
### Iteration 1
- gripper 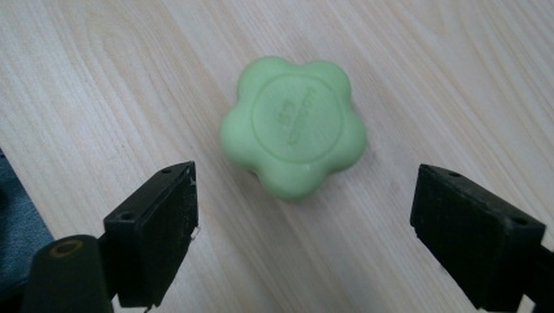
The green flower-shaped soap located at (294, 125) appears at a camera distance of 4.6 inches.
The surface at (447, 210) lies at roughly 3.1 inches from the camera.
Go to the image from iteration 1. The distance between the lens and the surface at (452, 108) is 6.5 inches.

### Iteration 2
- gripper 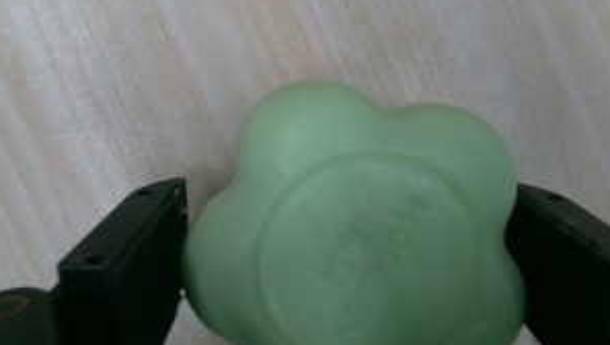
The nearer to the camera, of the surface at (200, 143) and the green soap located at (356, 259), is the green soap located at (356, 259).
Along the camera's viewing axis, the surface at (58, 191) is 4.2 inches out.
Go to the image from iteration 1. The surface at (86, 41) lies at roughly 5.9 inches from the camera.

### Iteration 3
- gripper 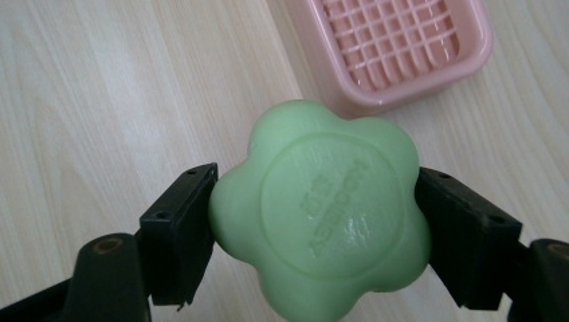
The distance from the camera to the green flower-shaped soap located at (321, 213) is 2.8 inches.
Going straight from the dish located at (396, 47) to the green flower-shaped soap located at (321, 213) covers 5.0 inches.

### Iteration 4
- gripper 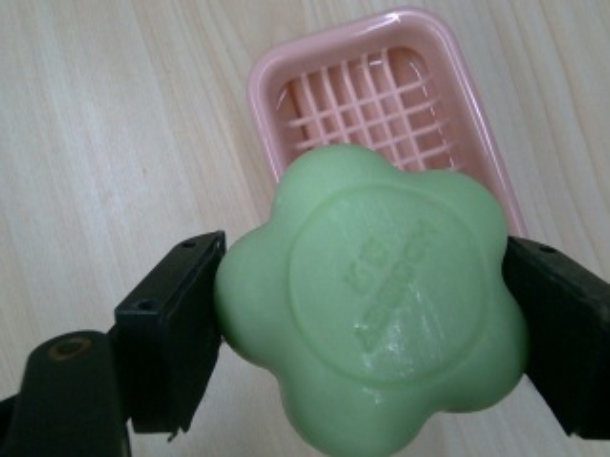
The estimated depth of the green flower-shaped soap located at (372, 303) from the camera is 2.8 inches.
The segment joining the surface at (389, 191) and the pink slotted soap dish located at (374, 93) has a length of 3.9 inches.
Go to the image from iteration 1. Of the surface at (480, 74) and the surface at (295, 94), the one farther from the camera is the surface at (480, 74).
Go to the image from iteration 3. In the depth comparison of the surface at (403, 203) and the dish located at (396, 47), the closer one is the surface at (403, 203).

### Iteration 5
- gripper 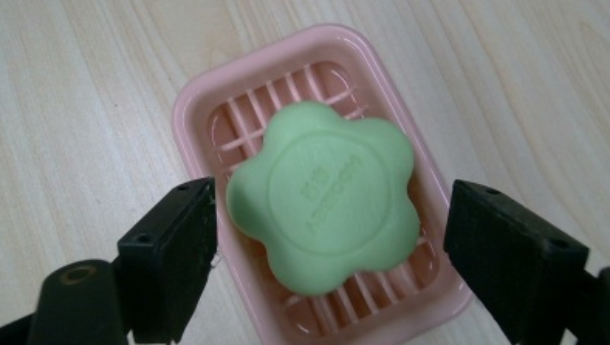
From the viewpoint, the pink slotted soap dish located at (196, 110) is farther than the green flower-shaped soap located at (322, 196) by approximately 0.8 inches.
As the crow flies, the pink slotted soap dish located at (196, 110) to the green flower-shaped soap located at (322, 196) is 2.4 inches.

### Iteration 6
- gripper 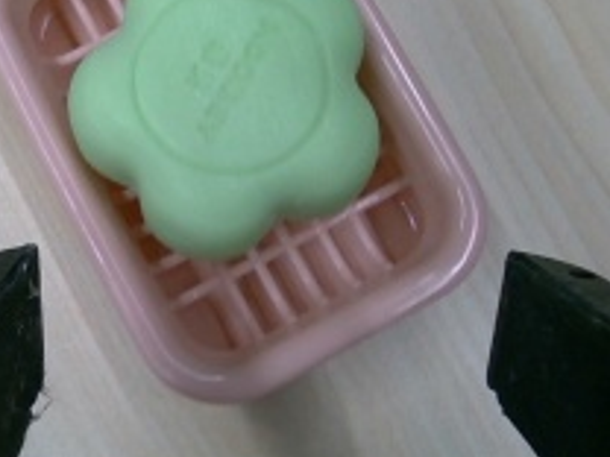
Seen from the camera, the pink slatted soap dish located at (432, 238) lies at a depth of 6.0 inches.
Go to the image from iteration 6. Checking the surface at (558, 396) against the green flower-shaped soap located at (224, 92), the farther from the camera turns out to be the green flower-shaped soap located at (224, 92).
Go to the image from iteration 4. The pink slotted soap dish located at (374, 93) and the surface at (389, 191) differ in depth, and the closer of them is the surface at (389, 191).
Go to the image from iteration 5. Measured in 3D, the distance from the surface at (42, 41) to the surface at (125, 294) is 6.5 inches.
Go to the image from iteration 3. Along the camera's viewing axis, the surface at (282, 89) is 6.8 inches out.
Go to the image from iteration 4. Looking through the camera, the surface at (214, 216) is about 7.3 inches away.
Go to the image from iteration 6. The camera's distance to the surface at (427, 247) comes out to 6.0 inches.
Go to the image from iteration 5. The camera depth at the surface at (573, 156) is 6.4 inches.
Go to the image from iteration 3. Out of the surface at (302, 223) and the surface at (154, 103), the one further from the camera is the surface at (154, 103).
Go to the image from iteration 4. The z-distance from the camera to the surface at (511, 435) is 7.1 inches.
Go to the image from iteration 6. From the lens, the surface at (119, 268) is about 5.3 inches away.
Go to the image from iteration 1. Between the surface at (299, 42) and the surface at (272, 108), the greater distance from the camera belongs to the surface at (299, 42).
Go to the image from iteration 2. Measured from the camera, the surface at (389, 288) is 2.7 inches away.
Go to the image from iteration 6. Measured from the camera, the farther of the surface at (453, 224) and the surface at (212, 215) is the surface at (453, 224).
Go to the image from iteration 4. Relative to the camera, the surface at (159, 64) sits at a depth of 7.5 inches.
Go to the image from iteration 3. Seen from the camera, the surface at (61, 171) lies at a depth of 6.6 inches.
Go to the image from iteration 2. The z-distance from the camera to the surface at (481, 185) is 2.8 inches.
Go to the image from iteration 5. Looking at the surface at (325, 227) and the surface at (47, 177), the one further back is the surface at (47, 177).
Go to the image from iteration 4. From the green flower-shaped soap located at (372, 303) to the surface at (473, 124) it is 4.3 inches.
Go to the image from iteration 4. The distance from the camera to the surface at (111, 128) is 7.4 inches.
